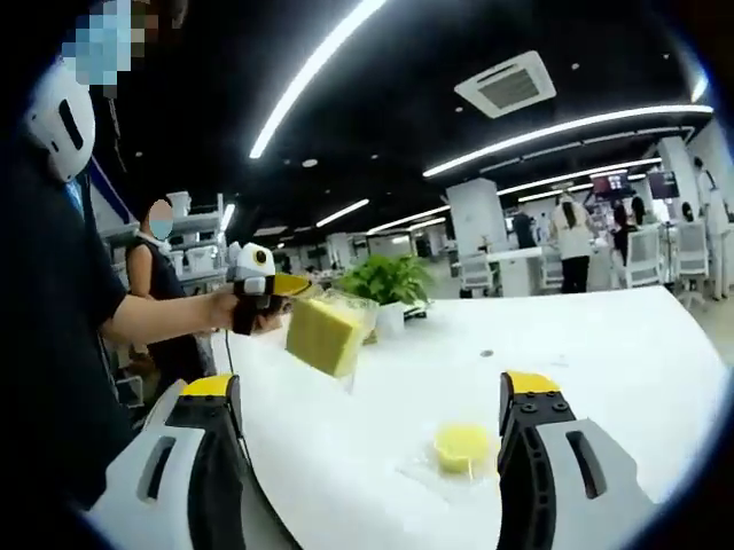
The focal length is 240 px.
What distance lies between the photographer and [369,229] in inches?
218.80

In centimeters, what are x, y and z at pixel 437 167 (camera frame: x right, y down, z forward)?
(126.8, -192.8, 408.2)

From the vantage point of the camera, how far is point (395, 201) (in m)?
5.57

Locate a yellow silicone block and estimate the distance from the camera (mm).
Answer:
(325, 336), 251 mm

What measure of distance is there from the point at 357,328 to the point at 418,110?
3.20 m

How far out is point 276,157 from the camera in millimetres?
3120

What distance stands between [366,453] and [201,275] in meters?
2.29

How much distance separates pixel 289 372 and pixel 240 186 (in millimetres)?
3864

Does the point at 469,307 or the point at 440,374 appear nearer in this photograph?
the point at 440,374

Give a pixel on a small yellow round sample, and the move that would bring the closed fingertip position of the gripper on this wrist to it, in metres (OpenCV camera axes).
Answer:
(463, 445), offset (0.117, 0.179, 0.120)

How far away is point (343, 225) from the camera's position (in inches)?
217.89

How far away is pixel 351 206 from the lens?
538.2 cm

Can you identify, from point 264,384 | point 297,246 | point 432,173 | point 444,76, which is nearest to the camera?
point 264,384

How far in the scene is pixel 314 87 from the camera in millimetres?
1981

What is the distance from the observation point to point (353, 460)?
0.990 feet

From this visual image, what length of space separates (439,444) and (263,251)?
40.6 centimetres

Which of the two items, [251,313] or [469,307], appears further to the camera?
[469,307]

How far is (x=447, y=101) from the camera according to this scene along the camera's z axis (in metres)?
2.35

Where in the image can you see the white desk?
(598, 344)

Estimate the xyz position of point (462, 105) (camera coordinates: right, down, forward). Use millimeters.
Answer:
(1209, -2143, 2423)
